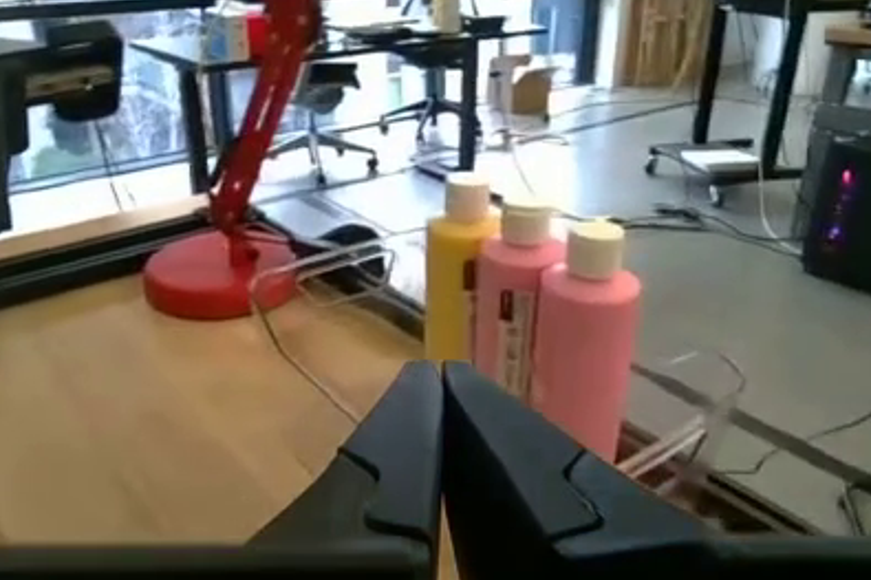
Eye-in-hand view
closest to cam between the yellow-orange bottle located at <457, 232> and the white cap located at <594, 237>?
white cap
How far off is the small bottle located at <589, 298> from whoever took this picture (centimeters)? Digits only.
34.5
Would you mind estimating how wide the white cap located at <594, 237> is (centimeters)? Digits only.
2.6
